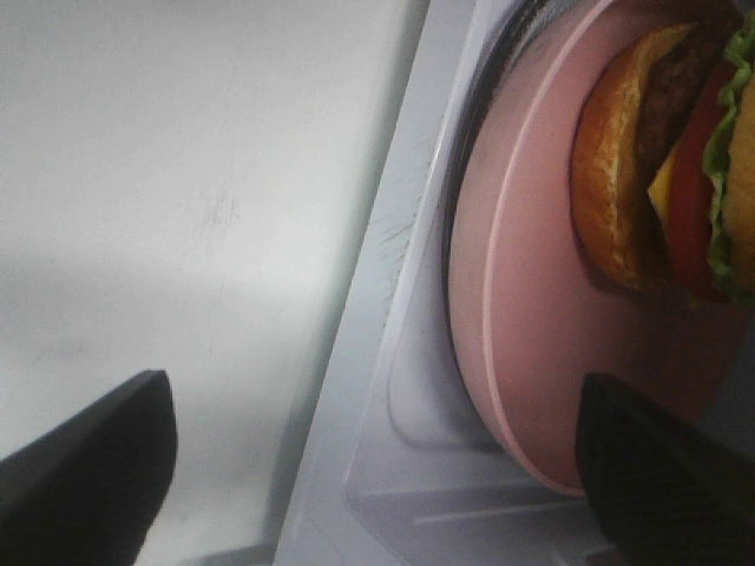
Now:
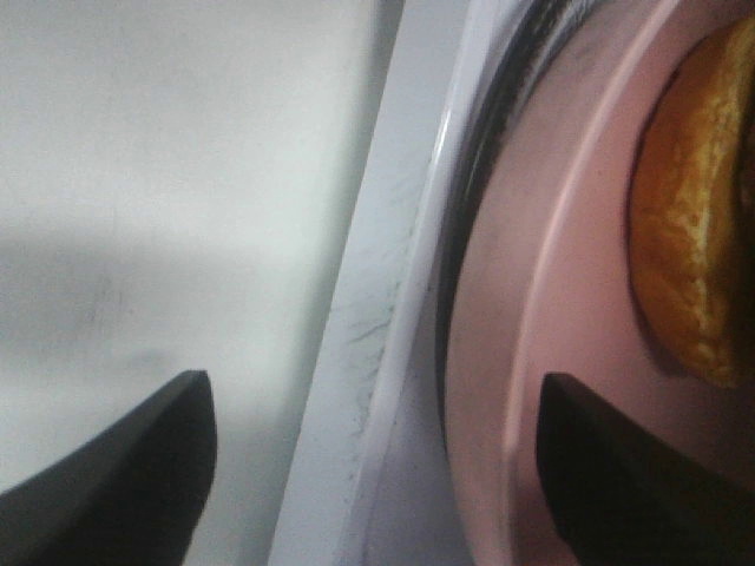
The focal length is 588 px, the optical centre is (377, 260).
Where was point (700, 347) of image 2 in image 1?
[614, 255]
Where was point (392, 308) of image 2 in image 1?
[414, 214]
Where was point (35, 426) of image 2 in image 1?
[176, 285]
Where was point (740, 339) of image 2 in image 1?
[641, 248]
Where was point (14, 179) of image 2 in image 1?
[176, 120]
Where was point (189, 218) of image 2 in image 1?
[276, 156]
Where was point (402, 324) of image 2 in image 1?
[421, 223]
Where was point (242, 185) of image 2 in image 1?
[310, 136]
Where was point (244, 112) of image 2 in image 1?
[315, 85]
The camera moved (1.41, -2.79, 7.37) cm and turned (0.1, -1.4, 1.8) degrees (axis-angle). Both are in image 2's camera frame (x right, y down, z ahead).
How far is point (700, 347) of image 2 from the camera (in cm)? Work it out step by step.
Same point in image 1: (614, 255)
Lens distortion: small
Without the rotation = (614, 255) rotated by (-0.1, 1.4, -1.8) degrees = (631, 248)
Parallax in y = 248 − 347 = -99 px
Pixels from centre = 248 − 260 = -12 px
Depth = (focal length × move down − pixels from centre × move ahead) ÷ parallax = (588 × (-2.79) − (-12) × 7.37) ÷ (-99) = (-1640.52 − (-88.44)) ÷ (-99) = -1552.08 ÷ (-99) = 15.7 cm
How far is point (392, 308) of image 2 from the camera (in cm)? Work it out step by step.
Same point in image 1: (414, 214)
Lens distortion: small
Without the rotation = (414, 214) rotated by (-0.1, 1.4, -1.8) degrees = (427, 214)
Parallax in y = 214 − 308 = -94 px
Pixels from centre = 214 − 260 = -46 px
Depth = (focal length × move down − pixels from centre × move ahead) ÷ parallax = (588 × (-2.79) − (-46) × 7.37) ÷ (-94) = (-1640.52 − (-339.02)) ÷ (-94) = -1301.5 ÷ (-94) = 13.8 cm
